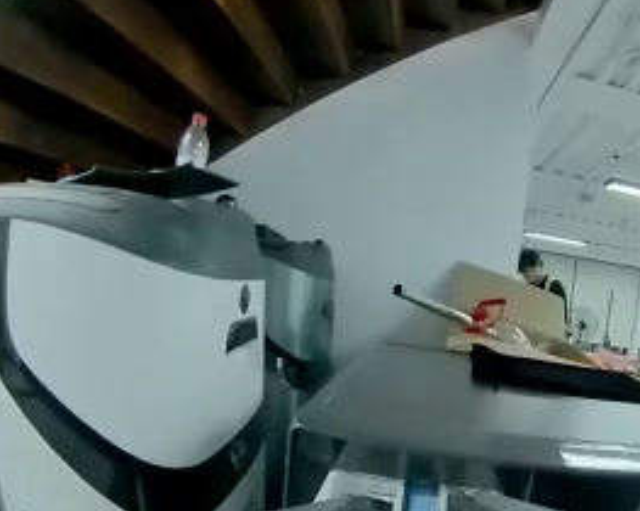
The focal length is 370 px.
Question: Which one's nearer, the point at (497, 317) or the point at (349, 13)?
Answer: The point at (497, 317).

Question: From where the camera is, is the point at (261, 264) the more distant one compared to the point at (556, 171)?
Answer: No.

Question: I'd like the distance from the camera to the point at (324, 400). Measure in mm.
Answer: 358mm.

Question: Which sits closer to the camera, the point at (125, 261) or the point at (492, 305), in this frame?
Answer: The point at (125, 261).

Question: Distance between the point at (349, 13) and the point at (125, 261) please
Measure in mm.
Answer: 1433mm.

